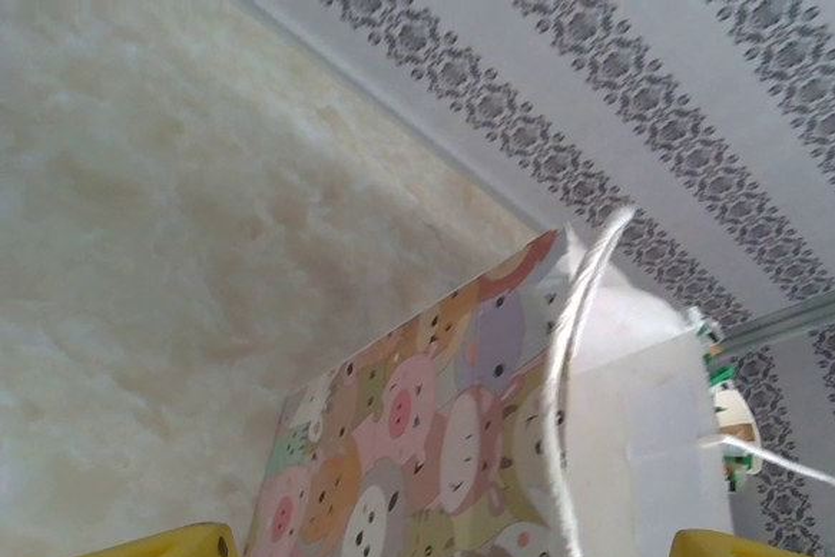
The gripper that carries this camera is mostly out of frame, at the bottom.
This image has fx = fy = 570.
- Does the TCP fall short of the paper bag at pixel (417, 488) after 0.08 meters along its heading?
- yes
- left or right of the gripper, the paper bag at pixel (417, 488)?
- From what I can see, left.
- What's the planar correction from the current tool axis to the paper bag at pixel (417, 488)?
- Go 0.016 meters left and 0.096 meters down.
